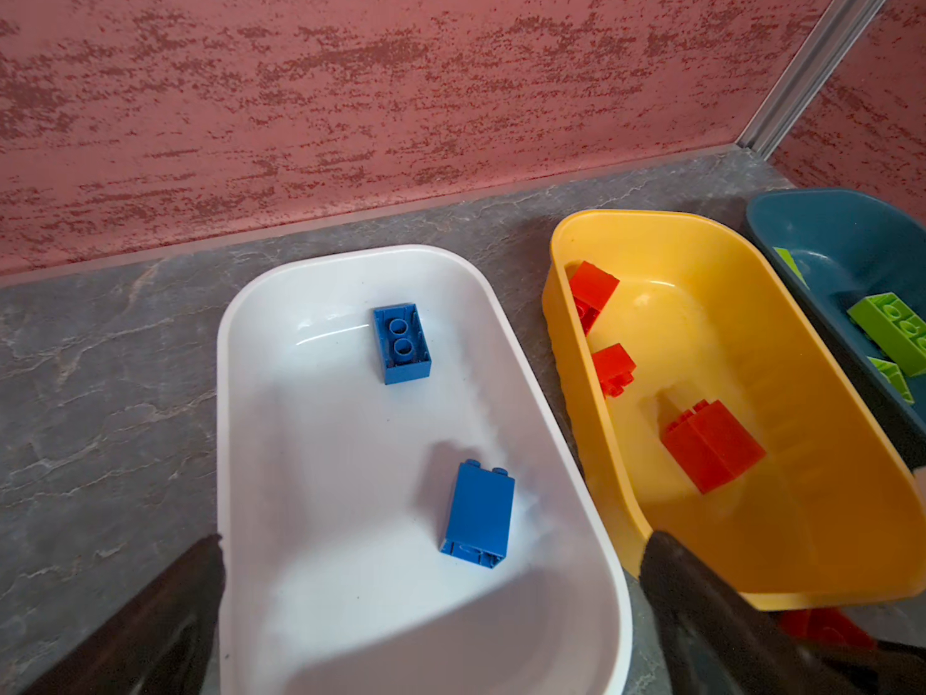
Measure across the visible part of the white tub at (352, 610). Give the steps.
Real span ≈ 16.7 cm
Edge pixels: (217, 473), (575, 469)
Span in the image = √((575 - 217)² + (473 - 469)²) = 358 px
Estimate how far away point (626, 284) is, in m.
0.367
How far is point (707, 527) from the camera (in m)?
0.259
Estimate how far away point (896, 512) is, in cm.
22.3
